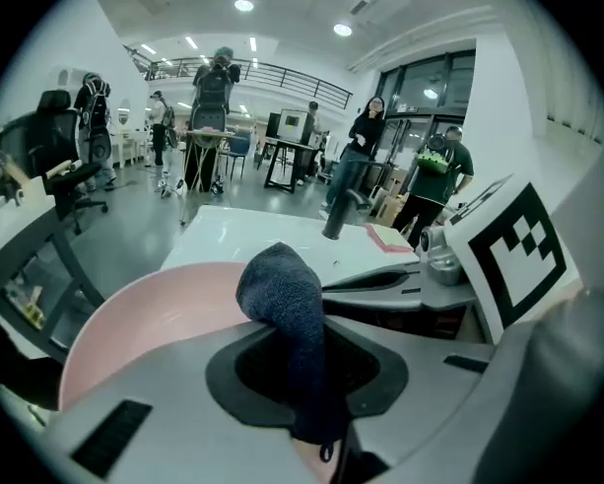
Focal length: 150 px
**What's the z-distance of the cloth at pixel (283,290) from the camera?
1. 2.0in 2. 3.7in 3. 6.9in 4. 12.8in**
2.

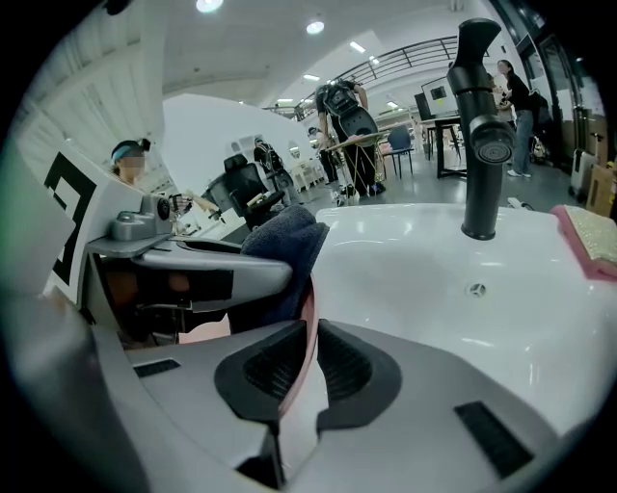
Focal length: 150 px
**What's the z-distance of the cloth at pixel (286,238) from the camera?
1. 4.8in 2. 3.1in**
1.

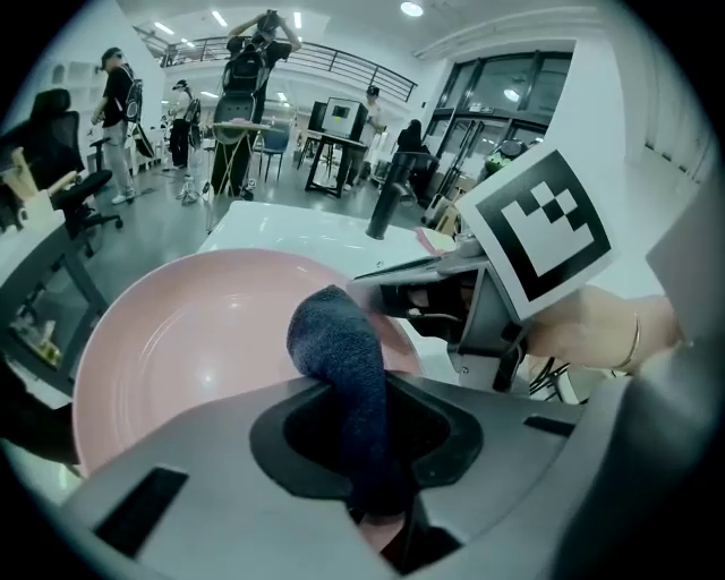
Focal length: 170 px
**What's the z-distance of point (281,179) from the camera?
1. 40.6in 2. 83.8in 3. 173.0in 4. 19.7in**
2.

